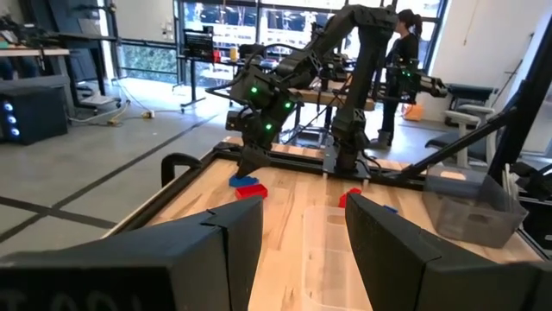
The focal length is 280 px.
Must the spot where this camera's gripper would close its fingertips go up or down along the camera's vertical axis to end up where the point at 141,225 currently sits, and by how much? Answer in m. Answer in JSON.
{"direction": "down", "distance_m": 0.103}

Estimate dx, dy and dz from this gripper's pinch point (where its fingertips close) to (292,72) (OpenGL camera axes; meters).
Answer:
(0.018, 0.190, -0.447)

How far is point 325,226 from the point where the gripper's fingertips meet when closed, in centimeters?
46.6

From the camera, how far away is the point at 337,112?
0.723m

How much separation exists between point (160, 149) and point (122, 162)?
17.23 inches

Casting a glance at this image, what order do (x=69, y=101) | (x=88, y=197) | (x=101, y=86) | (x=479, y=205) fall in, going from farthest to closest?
(x=101, y=86), (x=69, y=101), (x=88, y=197), (x=479, y=205)

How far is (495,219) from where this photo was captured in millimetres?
514

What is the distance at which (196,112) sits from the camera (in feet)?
13.773

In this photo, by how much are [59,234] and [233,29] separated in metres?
3.489

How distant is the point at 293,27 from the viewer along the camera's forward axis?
401.9 centimetres

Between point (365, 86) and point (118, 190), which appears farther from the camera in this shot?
point (118, 190)

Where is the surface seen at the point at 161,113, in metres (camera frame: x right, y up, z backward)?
(-1.681, 0.640, -3.995)

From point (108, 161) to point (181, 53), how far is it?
226.5 cm

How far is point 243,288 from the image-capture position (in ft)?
0.241

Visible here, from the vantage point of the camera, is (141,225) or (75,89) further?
(75,89)

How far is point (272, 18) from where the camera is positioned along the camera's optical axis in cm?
402.8

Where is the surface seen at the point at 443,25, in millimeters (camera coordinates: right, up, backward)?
(2191, 1762, -3675)

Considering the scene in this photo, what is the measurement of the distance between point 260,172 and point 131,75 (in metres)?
4.975

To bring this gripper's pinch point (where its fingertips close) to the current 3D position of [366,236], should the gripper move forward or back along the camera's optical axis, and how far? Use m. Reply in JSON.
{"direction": "back", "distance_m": 0.025}

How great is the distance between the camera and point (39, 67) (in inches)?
125.70

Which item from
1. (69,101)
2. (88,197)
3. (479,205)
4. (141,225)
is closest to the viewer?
(141,225)

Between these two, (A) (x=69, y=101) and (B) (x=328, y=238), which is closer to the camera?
(B) (x=328, y=238)

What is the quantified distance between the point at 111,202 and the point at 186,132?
5.138ft

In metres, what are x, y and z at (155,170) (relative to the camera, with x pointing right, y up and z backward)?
(-1.090, -0.109, -2.464)

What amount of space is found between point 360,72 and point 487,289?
0.690 meters

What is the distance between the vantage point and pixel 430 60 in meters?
3.946

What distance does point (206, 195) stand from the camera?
0.620 meters
